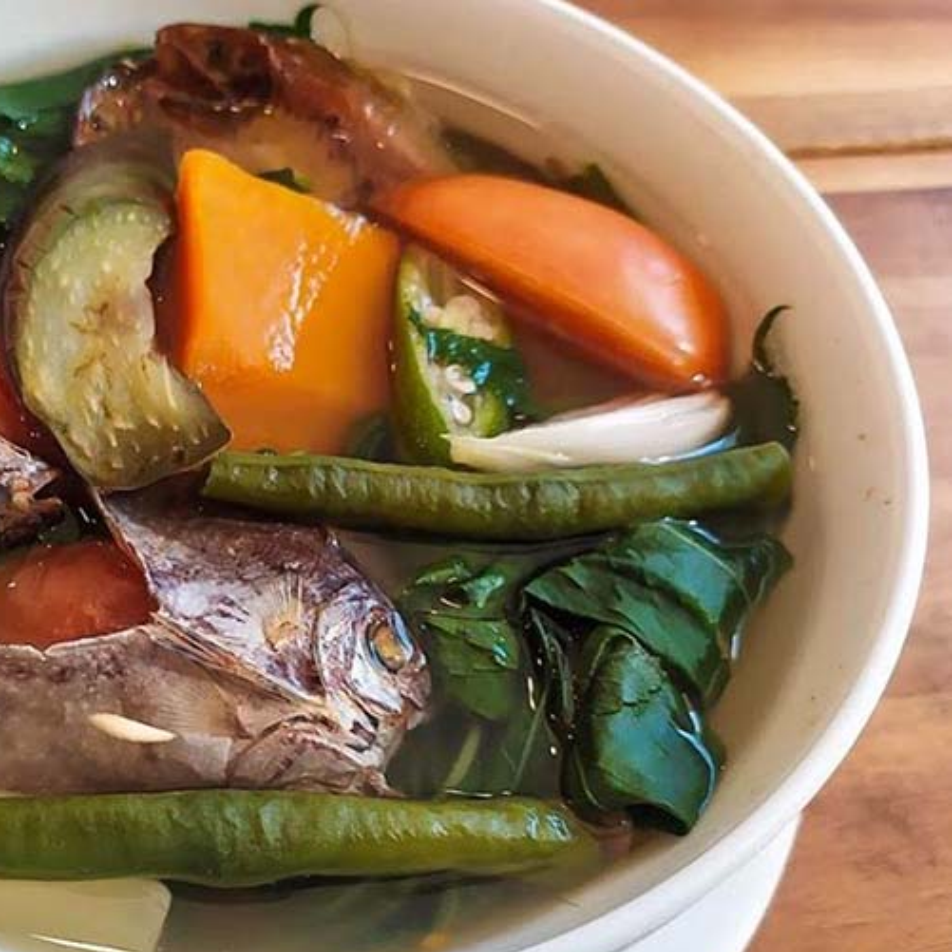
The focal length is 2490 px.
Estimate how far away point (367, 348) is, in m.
0.318
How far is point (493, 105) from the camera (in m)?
0.348
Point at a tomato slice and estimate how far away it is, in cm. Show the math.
Position in the image: (574, 270)
Edge pixels: (399, 187), (726, 354)
Span in the image = sqrt((726 - 399)^2 + (354 - 187)^2) = 367 px
True span: about 4.8 cm
Distance from the camera = focal length * true span / span in the image = 2490 * 4.8 / 367 = 32.6 cm
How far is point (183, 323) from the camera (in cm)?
31.3
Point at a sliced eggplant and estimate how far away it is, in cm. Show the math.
Position in the image: (101, 323)
Edge pixels: (78, 152), (128, 487)
Span in the image = sqrt((128 - 78)^2 + (487 - 152)^2) = 339 px
True span: about 4.2 cm
Distance from the camera = focal length * true span / span in the image = 2490 * 4.2 / 339 = 30.8 cm
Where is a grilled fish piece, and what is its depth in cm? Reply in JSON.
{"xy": [194, 673], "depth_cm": 27.7}
